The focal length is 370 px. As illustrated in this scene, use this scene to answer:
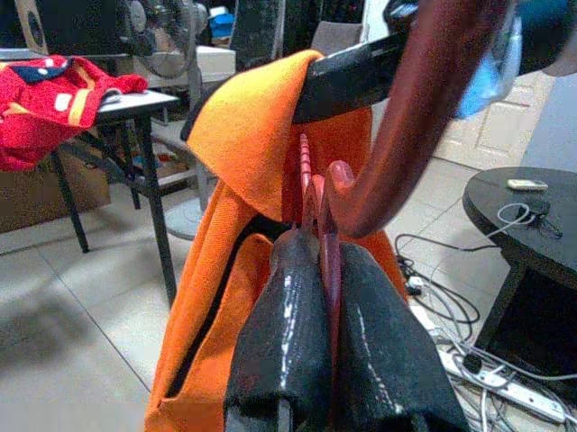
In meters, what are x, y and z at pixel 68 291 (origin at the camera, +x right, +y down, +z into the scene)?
(-0.698, 0.239, 1.136)

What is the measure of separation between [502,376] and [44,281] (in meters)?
1.420

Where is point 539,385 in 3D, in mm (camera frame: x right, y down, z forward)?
(690, 473, 999)

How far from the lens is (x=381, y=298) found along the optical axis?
2.61 inches

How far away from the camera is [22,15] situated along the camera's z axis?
1.234 metres

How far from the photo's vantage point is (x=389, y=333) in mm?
61

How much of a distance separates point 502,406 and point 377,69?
1139mm

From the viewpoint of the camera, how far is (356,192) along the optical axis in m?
0.058

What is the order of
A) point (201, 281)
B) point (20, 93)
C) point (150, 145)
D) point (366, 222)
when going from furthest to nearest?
point (150, 145)
point (20, 93)
point (201, 281)
point (366, 222)

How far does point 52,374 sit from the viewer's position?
906 millimetres

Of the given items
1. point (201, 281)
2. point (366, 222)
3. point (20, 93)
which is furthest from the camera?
point (20, 93)

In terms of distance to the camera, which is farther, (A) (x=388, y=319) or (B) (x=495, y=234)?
(B) (x=495, y=234)

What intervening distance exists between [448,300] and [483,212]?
450mm

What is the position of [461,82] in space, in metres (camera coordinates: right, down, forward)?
(0.024, -0.018, 0.050)

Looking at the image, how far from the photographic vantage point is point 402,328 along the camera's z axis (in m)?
0.062

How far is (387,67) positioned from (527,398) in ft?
3.732

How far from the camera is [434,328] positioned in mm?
1120

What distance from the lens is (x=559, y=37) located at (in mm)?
171

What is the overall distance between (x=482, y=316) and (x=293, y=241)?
1.384 metres

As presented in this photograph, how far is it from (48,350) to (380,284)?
1159 millimetres

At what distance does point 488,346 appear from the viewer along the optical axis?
108.1 cm

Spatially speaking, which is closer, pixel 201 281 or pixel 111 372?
pixel 201 281

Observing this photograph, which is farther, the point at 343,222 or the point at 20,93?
the point at 20,93
